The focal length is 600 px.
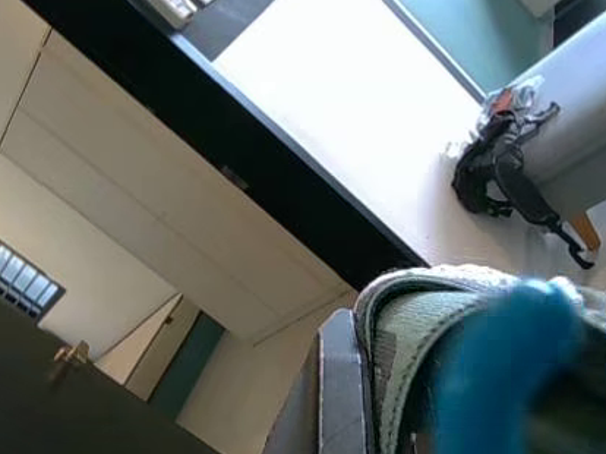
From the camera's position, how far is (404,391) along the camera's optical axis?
0.07 m

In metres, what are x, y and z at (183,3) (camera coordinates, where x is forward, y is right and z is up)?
(1.109, -0.217, 0.406)

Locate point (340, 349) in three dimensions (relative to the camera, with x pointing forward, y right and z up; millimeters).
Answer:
(82, 5, -17)

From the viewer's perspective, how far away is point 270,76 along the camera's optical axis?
126.7 centimetres

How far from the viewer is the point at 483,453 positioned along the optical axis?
6.6 cm

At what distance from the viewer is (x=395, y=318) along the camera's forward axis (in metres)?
0.08

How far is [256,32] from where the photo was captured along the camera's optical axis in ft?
4.27

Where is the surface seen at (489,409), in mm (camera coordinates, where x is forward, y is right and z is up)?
(67, 21, -21)

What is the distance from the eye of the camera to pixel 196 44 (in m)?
1.14

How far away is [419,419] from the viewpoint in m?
0.07

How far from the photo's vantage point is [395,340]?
0.08 meters

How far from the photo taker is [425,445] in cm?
7.0
